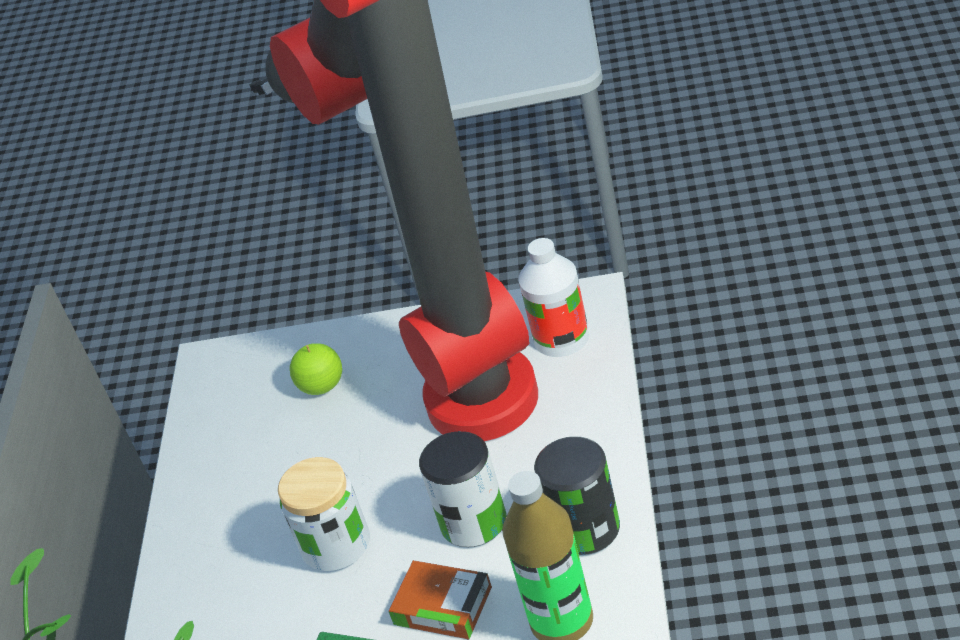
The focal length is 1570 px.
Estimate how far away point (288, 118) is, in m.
3.657
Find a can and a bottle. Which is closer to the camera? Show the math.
Can: pixel (581, 490), depth ≈ 157.1 cm
Bottle: pixel (553, 301), depth ≈ 180.9 cm
Comparison: 157.1 < 180.9
Closer to the camera: can
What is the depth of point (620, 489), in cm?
169.8
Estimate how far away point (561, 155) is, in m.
3.338
